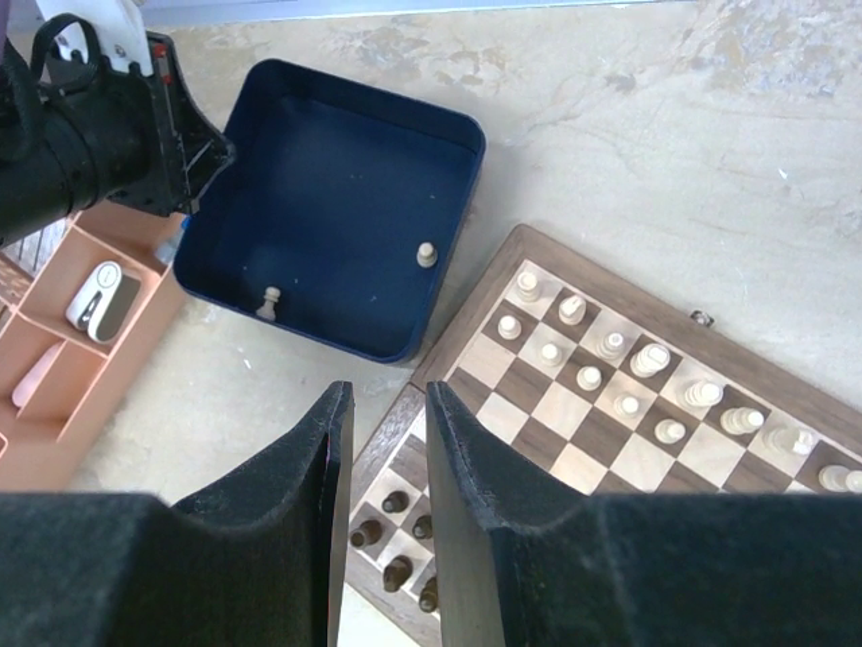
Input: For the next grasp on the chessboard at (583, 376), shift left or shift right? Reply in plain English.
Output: right
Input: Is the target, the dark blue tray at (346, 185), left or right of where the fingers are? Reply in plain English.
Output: I'd say left.
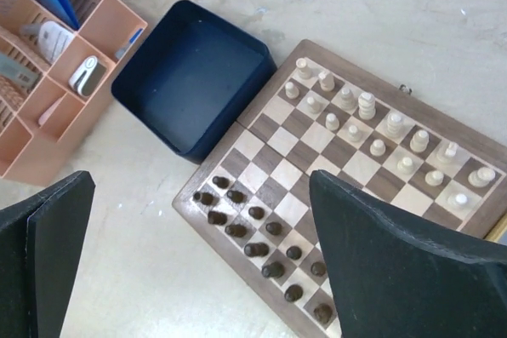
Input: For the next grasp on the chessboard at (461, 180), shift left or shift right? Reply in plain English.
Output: right
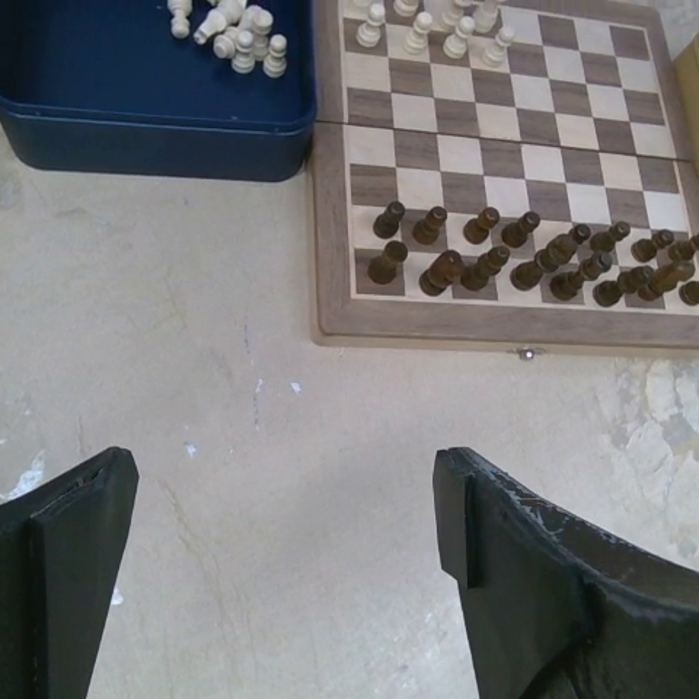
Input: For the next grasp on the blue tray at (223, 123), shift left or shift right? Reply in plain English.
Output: left
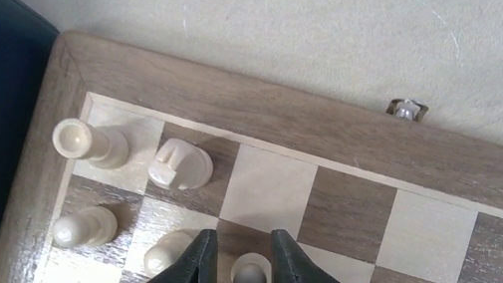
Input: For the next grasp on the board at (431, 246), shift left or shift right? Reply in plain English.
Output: right
